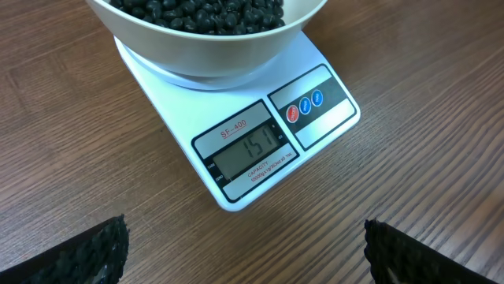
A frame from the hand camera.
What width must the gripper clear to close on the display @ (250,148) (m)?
Roughly 0.022 m.
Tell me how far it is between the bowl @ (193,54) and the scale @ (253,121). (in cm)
Roughly 7.9 cm.
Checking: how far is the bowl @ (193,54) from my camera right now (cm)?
Roughly 13.7 cm.
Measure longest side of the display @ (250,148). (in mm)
Roughly 49 mm.
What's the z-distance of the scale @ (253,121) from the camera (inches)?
Roughly 8.0 in.
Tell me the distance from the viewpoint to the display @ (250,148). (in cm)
Roughly 19.8 cm.
